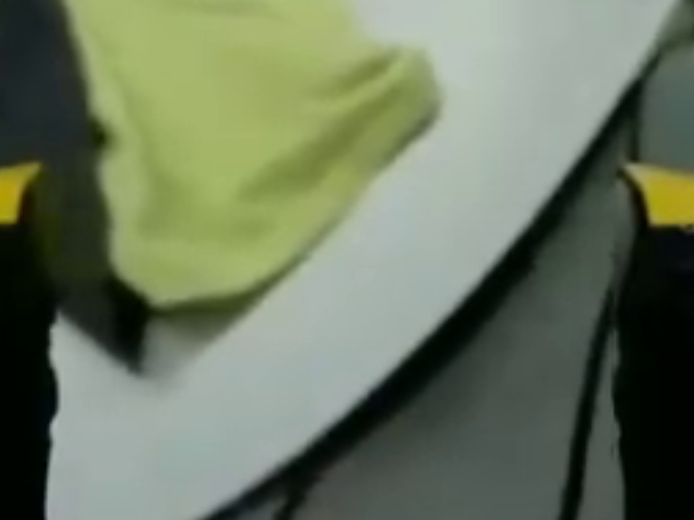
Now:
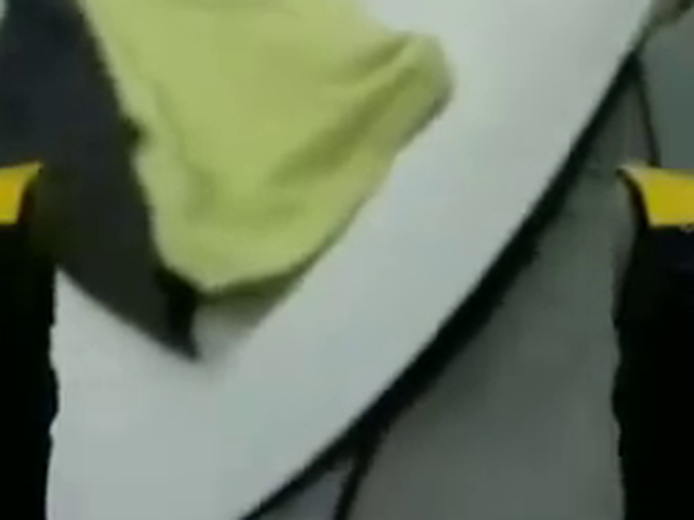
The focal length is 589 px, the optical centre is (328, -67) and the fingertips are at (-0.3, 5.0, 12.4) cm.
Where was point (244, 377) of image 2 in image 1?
[194, 395]
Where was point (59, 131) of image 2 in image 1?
[32, 130]
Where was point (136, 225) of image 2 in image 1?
[93, 233]
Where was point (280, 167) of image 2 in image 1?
[252, 180]
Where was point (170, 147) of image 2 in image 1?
[135, 155]
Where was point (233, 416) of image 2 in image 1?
[181, 433]
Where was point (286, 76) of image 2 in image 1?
[266, 85]
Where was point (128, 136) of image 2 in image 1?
[95, 141]
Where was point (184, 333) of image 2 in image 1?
[133, 347]
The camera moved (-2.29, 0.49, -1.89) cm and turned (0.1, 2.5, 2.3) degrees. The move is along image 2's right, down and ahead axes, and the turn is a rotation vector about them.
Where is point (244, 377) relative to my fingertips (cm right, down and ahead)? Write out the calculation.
Same point in image 1: (194, 395)
Lens distortion: too large to triangulate
Depth by eye ≈ 22.1 cm
Right of the camera ≈ -4.0 cm
Down from the camera ≈ 21.3 cm
From the fingertips = (right, down, depth) - fingertips = (-4.0, 21.3, 22.1) - (-0.3, 5.0, 12.4) = (-3.7, 16.3, 9.7) cm
Between the fingers? no
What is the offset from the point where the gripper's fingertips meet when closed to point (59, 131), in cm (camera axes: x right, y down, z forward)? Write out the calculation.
Same point in image 1: (32, 130)
Lens distortion: too large to triangulate
Depth by eye ≈ 31.8 cm
Right of the camera ≈ -16.4 cm
Down from the camera ≈ 12.0 cm
From the fingertips = (right, down, depth) - fingertips = (-16.4, 12.0, 31.8) - (-0.3, 5.0, 12.4) = (-16.1, 7.0, 19.4) cm
Between the fingers? no
